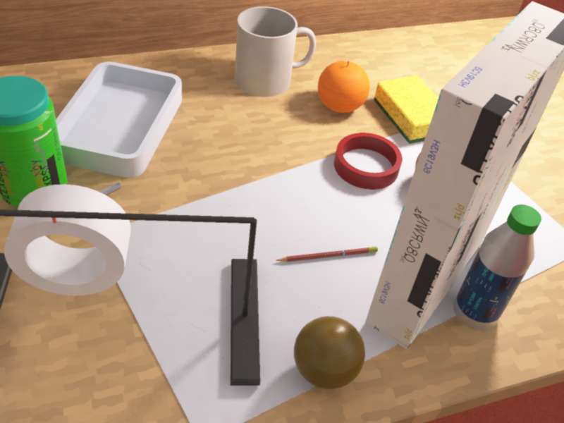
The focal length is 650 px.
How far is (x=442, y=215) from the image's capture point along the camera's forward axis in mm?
575

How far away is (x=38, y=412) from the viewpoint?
0.626 m

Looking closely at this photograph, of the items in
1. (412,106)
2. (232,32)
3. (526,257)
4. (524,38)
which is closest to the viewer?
(524,38)

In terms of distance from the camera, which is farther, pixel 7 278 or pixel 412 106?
pixel 412 106

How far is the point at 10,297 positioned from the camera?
0.713 m

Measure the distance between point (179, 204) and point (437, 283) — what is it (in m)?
0.352

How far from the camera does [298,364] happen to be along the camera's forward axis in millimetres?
645

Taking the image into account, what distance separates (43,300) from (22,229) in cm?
14.3

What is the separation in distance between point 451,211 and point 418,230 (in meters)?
0.046

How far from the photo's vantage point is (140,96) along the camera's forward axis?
3.205ft

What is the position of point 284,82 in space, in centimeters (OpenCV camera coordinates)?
(0.4, -19.9, 101.1)

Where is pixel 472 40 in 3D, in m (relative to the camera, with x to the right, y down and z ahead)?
(0.348, -0.312, 1.192)

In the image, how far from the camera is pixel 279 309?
0.734 m

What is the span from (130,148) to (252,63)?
0.225m

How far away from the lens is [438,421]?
159.0 centimetres

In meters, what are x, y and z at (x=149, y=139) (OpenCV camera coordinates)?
(-0.176, -0.096, 0.866)

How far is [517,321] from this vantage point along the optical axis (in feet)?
2.481

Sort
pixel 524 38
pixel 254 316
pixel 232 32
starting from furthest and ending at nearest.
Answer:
pixel 232 32, pixel 254 316, pixel 524 38

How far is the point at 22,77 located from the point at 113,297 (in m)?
0.276

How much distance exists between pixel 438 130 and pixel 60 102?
0.627m

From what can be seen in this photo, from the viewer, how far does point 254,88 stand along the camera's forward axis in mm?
1002

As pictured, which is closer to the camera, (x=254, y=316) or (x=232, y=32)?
(x=254, y=316)

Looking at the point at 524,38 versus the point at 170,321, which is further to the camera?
the point at 170,321
